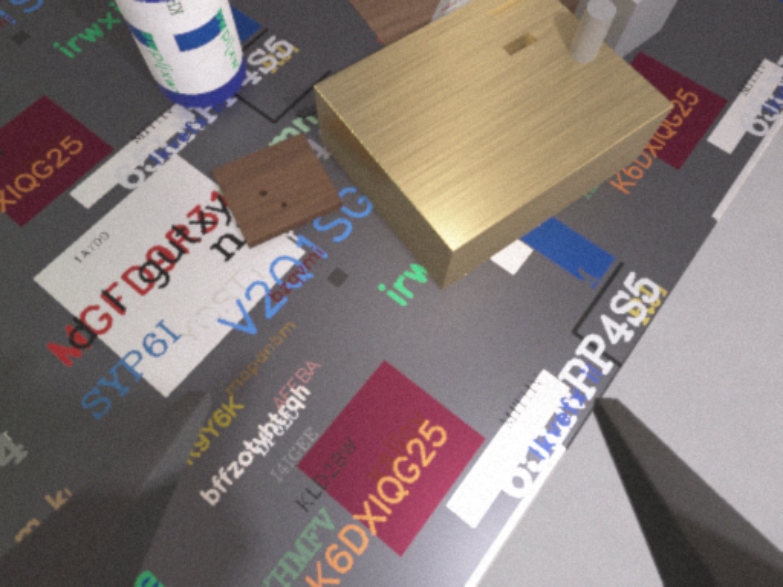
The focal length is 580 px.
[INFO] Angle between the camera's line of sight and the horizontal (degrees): 68
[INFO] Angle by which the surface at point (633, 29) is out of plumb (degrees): 0
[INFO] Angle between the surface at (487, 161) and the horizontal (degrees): 0
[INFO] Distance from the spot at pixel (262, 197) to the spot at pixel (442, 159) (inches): 5
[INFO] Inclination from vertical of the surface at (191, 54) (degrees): 0
